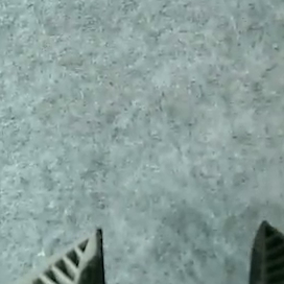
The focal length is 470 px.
what is distance of point (5, 44) to the camera 21.4 cm
Can you measure point (186, 193) to point (168, 142)? 2.1 cm
Which of point (163, 32) and point (186, 193) is at the greater distance from the camera? Point (163, 32)
please estimate depth for point (270, 242) 11.6 cm
I need to know if point (168, 142) is closer than 40 cm to the camera. Yep
If I'm looking through this camera, how far away is point (180, 223)? 16.3 cm
Give the depth of point (74, 149) relative to the camera. 18.5 cm
